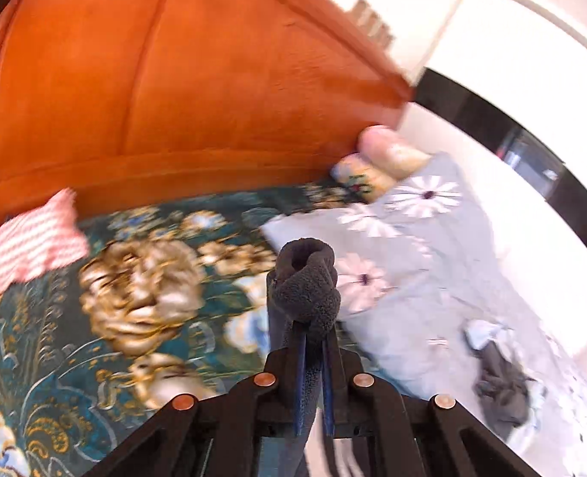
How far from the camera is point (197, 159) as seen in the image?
52.8cm

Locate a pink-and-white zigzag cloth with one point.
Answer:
[31,248]

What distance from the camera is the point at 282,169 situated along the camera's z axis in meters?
0.78

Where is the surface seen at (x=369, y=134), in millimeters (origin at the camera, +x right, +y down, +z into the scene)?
(283, -400, 925)

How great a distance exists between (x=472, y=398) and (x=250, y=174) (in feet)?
2.43

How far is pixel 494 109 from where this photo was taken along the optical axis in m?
1.10

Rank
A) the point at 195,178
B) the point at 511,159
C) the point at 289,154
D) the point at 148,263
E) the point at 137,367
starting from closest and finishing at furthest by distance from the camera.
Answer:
1. the point at 137,367
2. the point at 148,263
3. the point at 195,178
4. the point at 289,154
5. the point at 511,159

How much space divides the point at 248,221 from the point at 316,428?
43.3 centimetres

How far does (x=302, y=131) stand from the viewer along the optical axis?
2.391 ft

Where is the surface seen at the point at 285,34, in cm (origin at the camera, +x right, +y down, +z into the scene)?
(-2.6, -46.1, 46.1)

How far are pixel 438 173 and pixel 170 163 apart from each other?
807 mm

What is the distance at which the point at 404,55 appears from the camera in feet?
3.60

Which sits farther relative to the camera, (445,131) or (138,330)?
(445,131)

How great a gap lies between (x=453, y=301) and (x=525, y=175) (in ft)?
3.88

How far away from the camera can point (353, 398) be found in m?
0.07

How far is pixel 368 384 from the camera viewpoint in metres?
0.07

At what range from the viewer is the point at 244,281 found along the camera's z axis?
43.6cm

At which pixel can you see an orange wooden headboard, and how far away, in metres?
[176,85], 0.377 metres
